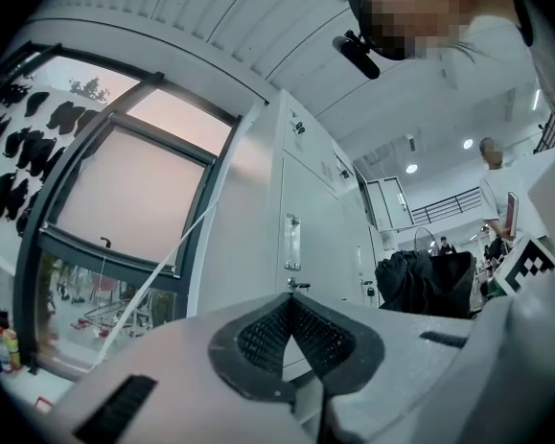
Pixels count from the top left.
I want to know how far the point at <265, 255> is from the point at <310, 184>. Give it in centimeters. That's roughly 24.0 cm.
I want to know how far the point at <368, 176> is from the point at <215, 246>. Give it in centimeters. That's roughly 571.6 cm.
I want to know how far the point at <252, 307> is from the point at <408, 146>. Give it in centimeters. That's roughly 595.7 cm.
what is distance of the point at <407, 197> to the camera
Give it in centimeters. Somewhere near 455.7 cm.
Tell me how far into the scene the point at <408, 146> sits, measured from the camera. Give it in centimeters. Roughly 332.4 cm from the viewpoint.
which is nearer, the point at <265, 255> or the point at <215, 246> Should be the point at <265, 255>.
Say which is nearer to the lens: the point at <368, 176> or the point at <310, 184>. Should be the point at <310, 184>.
